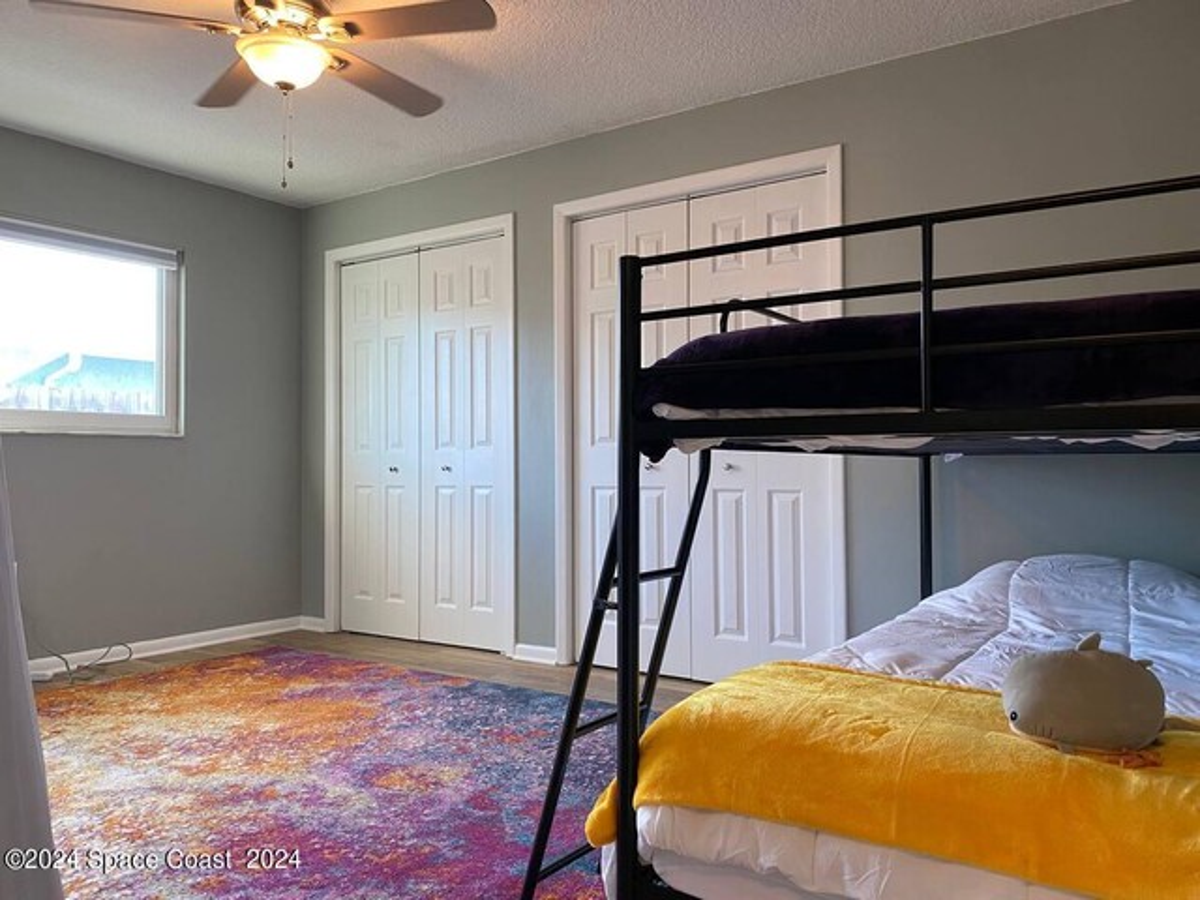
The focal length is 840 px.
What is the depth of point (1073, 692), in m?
1.057
